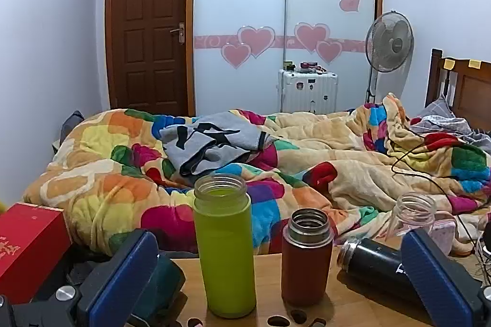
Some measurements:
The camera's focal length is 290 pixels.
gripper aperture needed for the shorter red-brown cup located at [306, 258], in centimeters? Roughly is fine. roughly 6 centimetres
